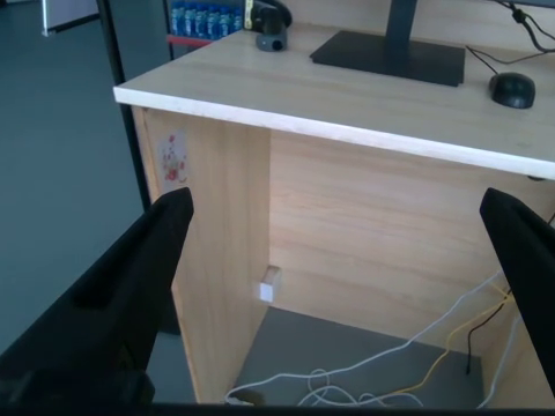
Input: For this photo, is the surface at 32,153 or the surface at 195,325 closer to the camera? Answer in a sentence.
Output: In the depth comparison of the surface at 32,153 and the surface at 195,325, the closer one is the surface at 195,325.
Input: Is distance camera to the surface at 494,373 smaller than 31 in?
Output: no
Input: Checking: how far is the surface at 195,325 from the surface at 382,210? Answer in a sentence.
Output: The actual distance between the surface at 195,325 and the surface at 382,210 is close to 20.2 in.
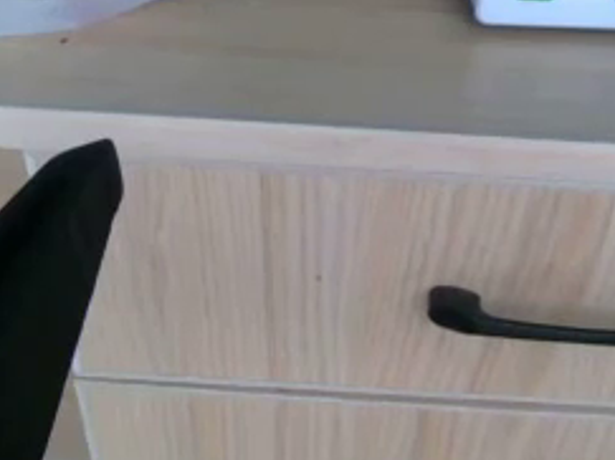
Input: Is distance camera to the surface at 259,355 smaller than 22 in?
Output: yes
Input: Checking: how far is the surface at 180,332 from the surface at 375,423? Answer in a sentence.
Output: The actual distance between the surface at 180,332 and the surface at 375,423 is close to 4.2 in.
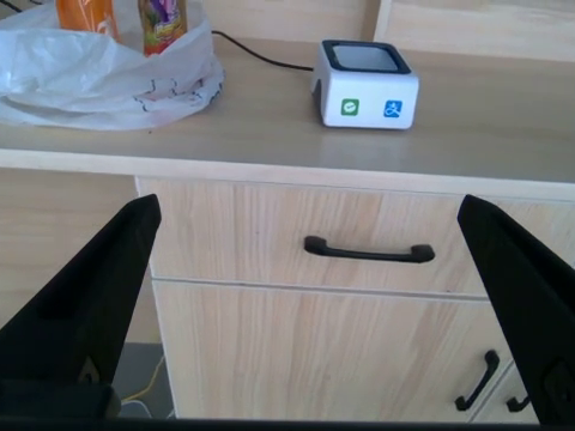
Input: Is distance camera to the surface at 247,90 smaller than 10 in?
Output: no
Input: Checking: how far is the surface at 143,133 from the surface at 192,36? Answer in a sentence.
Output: The actual distance between the surface at 143,133 and the surface at 192,36 is close to 4.7 in.
